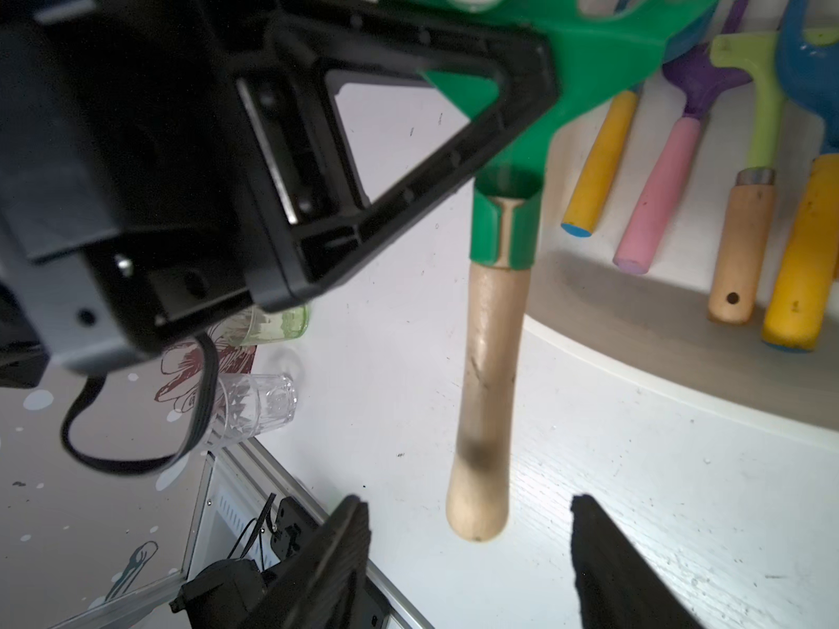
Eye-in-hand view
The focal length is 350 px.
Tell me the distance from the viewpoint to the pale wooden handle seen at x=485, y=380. Its depth is about 104 millimetres.
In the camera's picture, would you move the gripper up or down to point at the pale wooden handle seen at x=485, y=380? It's up.
